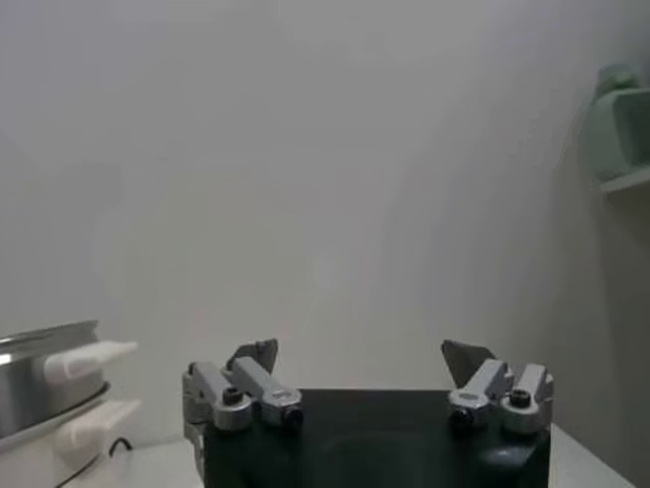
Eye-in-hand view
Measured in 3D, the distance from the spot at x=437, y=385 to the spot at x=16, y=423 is 54.8 cm.
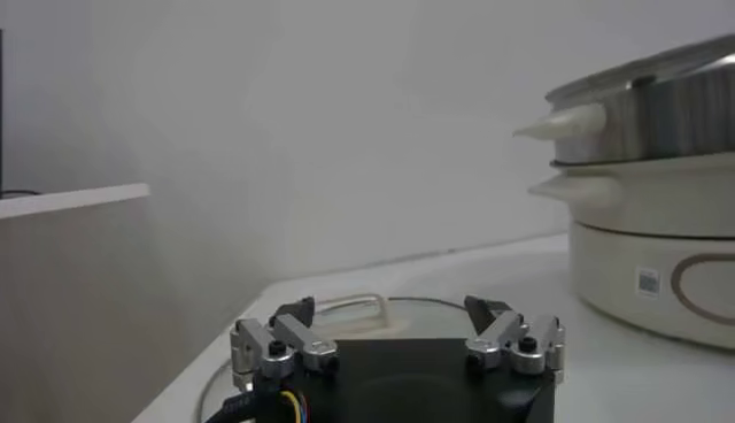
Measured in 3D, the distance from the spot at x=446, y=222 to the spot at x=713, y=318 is 45.2 cm.
